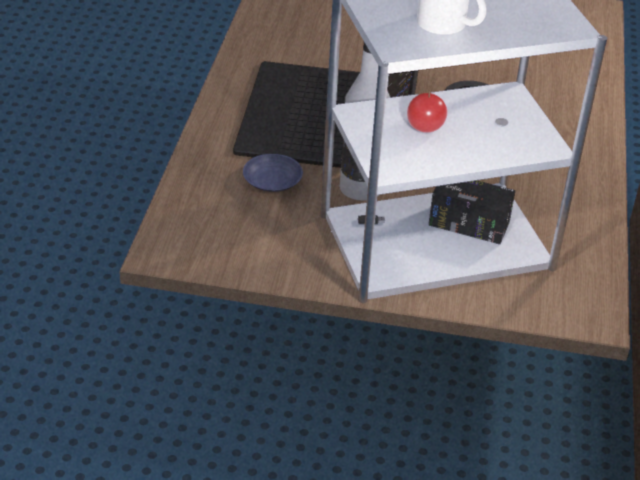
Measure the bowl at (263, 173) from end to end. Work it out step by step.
Actual size: about 10.4 cm
Opposite edges: (243, 173), (302, 173)
Size in pixels = 302 - 243 = 59 px
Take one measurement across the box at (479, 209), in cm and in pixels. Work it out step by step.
Actual size: about 13.3 cm
Opposite edges: (432, 197), (510, 218)
Size in pixels = sqrt((510 - 432)^2 + (218 - 197)^2) = 81 px
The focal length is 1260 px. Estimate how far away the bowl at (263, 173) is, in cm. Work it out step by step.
Distance = focal length * actual size / size in pixels = 1260 * 10.4 / 59 = 222.1 cm
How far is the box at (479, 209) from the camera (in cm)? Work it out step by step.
Distance = focal length * actual size / size in pixels = 1260 * 13.3 / 81 = 206.9 cm
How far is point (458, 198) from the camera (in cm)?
207.4
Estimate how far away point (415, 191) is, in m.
2.224
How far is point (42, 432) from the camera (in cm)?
256.3
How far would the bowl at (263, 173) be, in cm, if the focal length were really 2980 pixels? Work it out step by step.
Distance = focal length * actual size / size in pixels = 2980 * 10.4 / 59 = 525.3 cm
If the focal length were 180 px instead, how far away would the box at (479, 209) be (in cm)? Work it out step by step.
Distance = focal length * actual size / size in pixels = 180 * 13.3 / 81 = 29.6 cm
